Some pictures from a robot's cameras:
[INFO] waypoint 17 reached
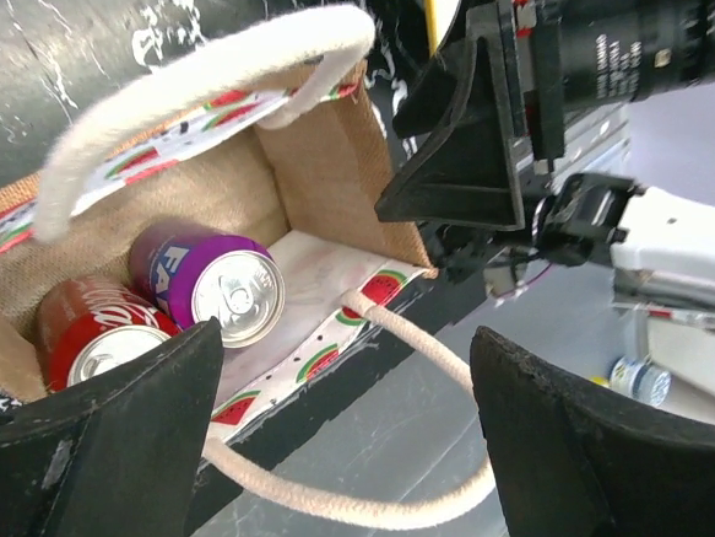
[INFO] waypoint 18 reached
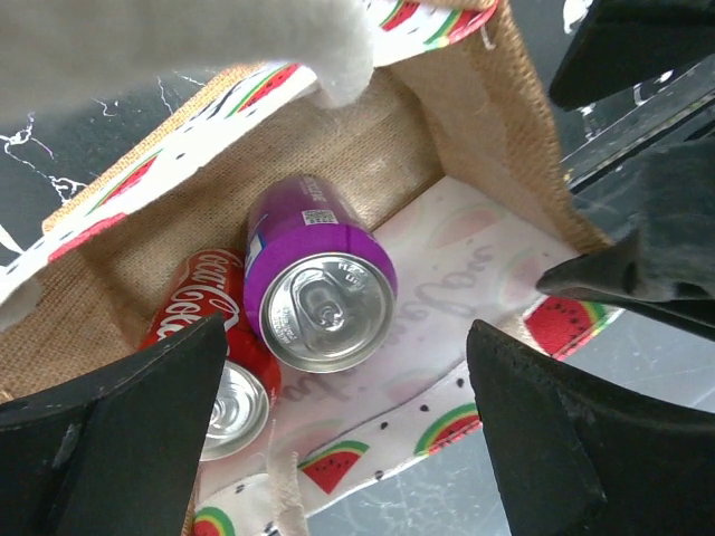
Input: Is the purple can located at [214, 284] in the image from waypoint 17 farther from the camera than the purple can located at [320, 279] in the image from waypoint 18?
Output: Yep.
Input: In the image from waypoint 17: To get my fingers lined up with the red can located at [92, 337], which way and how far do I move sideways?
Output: 11.7cm to the left.
